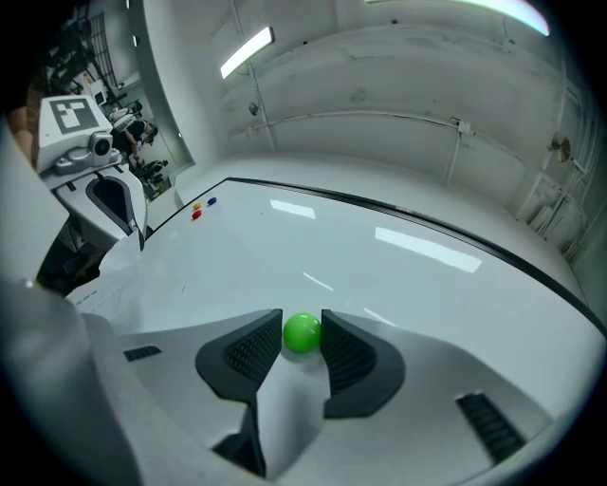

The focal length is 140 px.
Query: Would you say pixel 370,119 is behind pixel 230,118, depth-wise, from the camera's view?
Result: no
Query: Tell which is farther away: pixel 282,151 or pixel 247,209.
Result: pixel 282,151
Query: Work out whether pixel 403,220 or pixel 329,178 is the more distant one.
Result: pixel 329,178
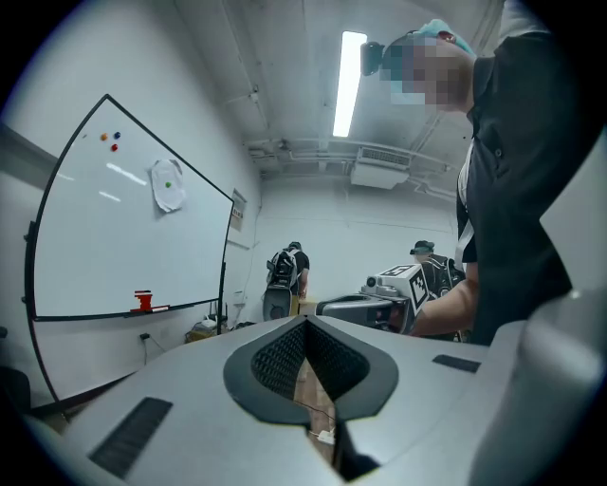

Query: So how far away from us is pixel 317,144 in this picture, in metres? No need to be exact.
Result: 2.16 m
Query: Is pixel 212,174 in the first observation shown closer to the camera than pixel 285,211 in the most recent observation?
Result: yes
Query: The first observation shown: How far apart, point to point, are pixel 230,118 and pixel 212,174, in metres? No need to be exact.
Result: 1.49 m
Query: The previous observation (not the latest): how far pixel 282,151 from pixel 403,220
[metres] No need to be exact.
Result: 2.36 m
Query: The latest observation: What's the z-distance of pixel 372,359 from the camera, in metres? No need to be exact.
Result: 0.05 m
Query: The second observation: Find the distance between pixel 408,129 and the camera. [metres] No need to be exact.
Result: 1.63 m
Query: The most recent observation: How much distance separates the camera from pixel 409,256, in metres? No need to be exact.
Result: 2.48 m
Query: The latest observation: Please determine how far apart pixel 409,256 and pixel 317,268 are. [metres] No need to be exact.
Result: 1.87 m
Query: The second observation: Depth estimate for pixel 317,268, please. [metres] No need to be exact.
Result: 2.55 m
